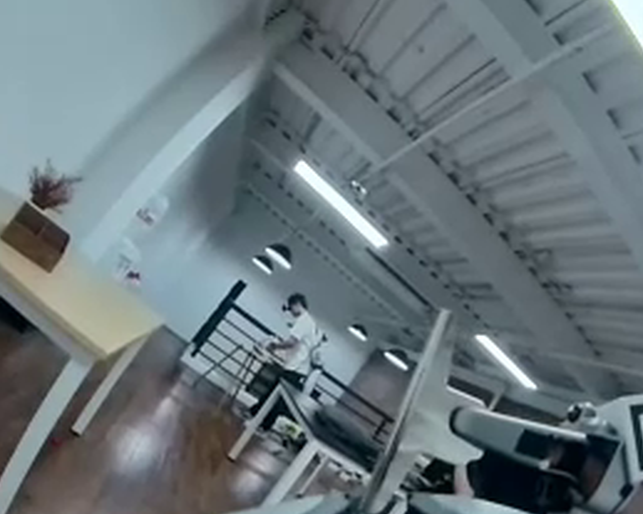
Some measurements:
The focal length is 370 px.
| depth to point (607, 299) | 269.1 centimeters |
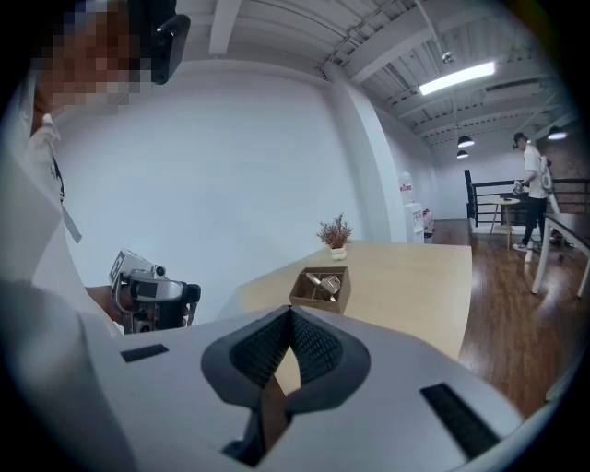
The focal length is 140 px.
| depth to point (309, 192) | 108.5 centimeters |
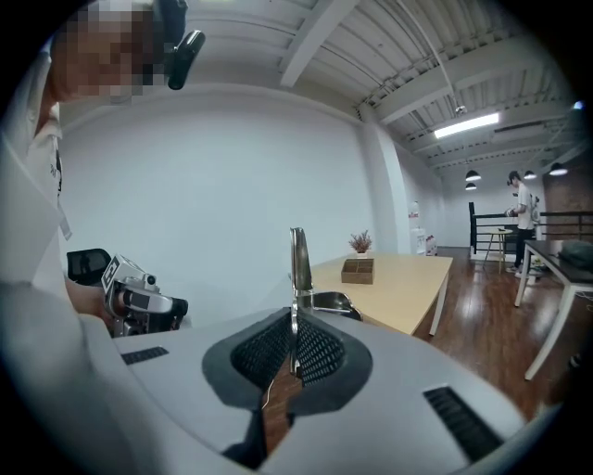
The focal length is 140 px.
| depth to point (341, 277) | 82.1 centimeters |
